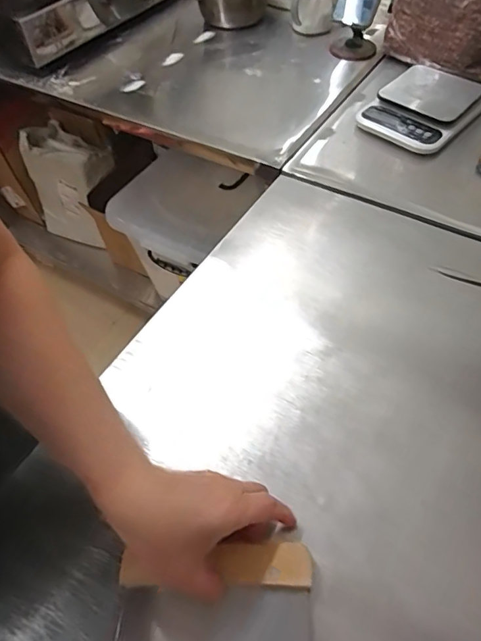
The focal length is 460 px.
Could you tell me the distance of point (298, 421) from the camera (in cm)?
45.3

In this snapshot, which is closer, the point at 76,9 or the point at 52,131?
the point at 76,9

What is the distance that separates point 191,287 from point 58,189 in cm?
108.4

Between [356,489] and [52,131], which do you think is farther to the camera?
[52,131]

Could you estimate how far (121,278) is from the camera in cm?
148.7

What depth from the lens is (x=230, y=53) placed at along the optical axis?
94.9cm

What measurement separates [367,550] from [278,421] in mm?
135

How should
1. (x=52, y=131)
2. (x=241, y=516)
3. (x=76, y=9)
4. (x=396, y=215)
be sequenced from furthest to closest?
(x=52, y=131) → (x=76, y=9) → (x=396, y=215) → (x=241, y=516)

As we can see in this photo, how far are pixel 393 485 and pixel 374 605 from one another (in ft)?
0.33

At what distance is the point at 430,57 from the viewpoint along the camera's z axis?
0.78 meters

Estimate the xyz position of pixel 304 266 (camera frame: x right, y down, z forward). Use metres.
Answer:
(0.082, -0.069, 0.571)

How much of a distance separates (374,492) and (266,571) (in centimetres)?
11.9

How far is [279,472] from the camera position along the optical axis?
1.410 feet

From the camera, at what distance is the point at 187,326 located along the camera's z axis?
1.781 ft

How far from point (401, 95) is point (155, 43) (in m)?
0.64

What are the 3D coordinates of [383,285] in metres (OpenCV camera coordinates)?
(0.175, -0.043, 0.544)

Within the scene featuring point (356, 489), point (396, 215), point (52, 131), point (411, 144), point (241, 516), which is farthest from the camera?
point (52, 131)

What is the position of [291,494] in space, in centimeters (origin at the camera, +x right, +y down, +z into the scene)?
(4.7, 15.5, 41.8)

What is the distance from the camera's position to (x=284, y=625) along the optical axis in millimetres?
358

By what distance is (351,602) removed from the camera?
363mm

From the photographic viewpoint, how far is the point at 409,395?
1.547 feet

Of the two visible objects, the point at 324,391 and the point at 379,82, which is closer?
the point at 324,391

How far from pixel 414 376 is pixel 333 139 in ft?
1.41
